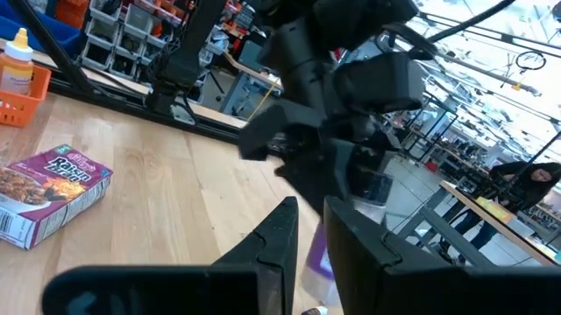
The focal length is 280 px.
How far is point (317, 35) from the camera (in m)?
0.257
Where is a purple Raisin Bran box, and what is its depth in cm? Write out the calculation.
Position in the image: (55, 183)
Opposite edges: (24, 160), (68, 221)
Size in the image = sqrt((68 - 24)^2 + (221 - 160)^2) = 75 px
Real size ≈ 8.3 cm
Depth = focal length * real size / size in the image = 280 * 8.3 / 75 = 31.0 cm
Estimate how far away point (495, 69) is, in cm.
433.9
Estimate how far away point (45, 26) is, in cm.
46.0
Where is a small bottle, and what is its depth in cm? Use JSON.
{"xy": [16, 64], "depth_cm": 39.4}
